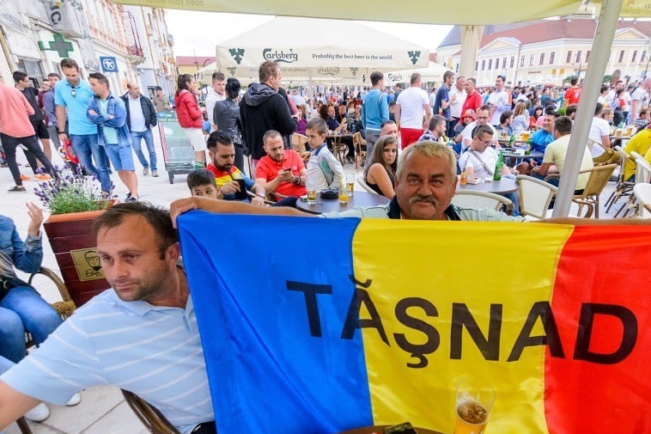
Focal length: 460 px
Prompt: What depth does the camera see the wooden planter box at (x=76, y=253) at?
(A) 3.7 m
(B) 2.4 m
Response: (B) 2.4 m

Prompt: Given 0.9 m, is pixel (x=277, y=362) nearer the camera than that?
(A) Yes
(B) No
Response: (B) No

Prompt: Estimate how far the wooden planter box at (x=76, y=253) lies from pixel (x=295, y=278) in the physical scene.
(A) 1.6 m
(B) 1.1 m
Response: (A) 1.6 m

Prompt: Pixel (x=266, y=244) to pixel (x=277, y=362), how far?
(A) 0.4 m
(B) 0.6 m
Response: (A) 0.4 m

